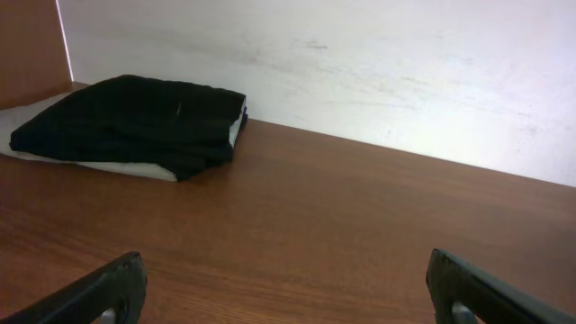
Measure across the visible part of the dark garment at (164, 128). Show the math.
Real size ≈ 26.0 cm
Edge pixels: (48, 108), (229, 139)
Apparent size = √((229 − 48)² + (139 − 108)²) = 184 px
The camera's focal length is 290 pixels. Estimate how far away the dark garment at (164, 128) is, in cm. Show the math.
Depth = focal length × real size / apparent size = 290 × 26.0 / 184 = 41.0 cm
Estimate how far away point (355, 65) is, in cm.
55.5
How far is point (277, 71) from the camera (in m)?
0.581
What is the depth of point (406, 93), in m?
0.567
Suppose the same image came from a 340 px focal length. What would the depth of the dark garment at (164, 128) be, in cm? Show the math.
Depth = focal length × real size / apparent size = 340 × 26.0 / 184 = 48.0 cm
